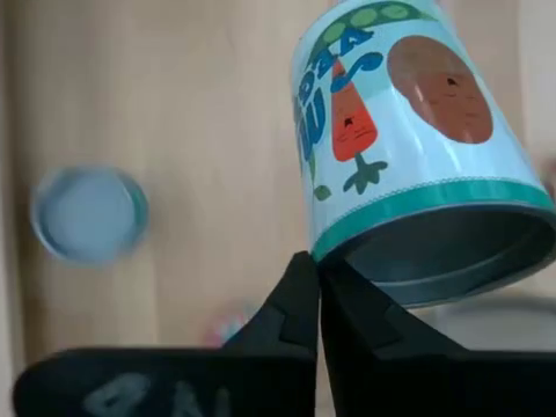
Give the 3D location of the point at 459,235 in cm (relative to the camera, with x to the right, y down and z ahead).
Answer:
(5.6, 0.8, 11.6)

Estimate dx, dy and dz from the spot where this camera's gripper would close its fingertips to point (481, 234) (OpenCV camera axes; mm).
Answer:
(51, -11, 4)

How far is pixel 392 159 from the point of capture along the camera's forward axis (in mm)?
86

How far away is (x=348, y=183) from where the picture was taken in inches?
3.54

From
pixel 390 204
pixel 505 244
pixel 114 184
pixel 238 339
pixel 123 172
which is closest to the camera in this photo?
pixel 238 339

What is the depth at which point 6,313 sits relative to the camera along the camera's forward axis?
0.226 meters

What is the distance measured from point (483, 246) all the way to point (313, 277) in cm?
6.4

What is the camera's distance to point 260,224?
0.277m

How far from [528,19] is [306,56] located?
25.8 centimetres

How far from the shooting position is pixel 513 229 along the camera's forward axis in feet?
0.347

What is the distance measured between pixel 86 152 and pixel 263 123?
0.428 ft

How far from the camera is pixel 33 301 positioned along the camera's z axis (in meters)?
0.272

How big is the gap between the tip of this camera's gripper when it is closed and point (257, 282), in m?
0.175

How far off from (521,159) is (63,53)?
0.298m

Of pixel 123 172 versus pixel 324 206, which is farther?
pixel 123 172

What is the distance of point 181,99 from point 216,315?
0.161 metres

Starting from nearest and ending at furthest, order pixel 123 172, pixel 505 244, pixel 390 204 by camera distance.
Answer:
pixel 390 204
pixel 505 244
pixel 123 172

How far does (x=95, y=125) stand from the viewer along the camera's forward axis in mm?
272

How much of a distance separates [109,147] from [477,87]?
0.247 m

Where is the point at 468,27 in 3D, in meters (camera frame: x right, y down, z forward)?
(0.143, -0.136, 0.279)

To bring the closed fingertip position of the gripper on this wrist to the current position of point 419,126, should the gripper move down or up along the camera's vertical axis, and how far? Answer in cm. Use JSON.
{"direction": "up", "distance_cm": 3.8}

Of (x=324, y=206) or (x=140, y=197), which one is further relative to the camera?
(x=140, y=197)

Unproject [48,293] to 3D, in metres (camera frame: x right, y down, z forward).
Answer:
(-0.168, 0.062, 0.273)

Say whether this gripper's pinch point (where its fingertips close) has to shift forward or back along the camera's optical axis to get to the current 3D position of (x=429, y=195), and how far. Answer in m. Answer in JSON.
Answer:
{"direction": "back", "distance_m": 0.030}

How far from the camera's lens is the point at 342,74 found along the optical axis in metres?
0.104

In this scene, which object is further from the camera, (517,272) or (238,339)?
(517,272)

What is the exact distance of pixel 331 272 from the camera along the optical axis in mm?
88
